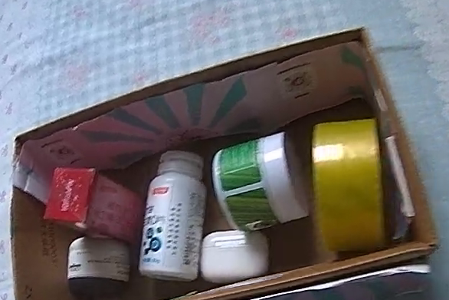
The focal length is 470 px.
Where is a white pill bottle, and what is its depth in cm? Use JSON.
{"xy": [172, 225], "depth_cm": 37.4}
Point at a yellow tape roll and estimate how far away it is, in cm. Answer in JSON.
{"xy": [347, 187], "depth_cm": 29.8}
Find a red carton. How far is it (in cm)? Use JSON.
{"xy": [69, 195], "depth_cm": 33.6}
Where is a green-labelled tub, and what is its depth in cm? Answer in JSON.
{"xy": [257, 179], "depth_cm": 34.1}
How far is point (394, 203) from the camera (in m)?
0.310
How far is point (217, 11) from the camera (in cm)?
47.0
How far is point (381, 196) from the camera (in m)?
0.295
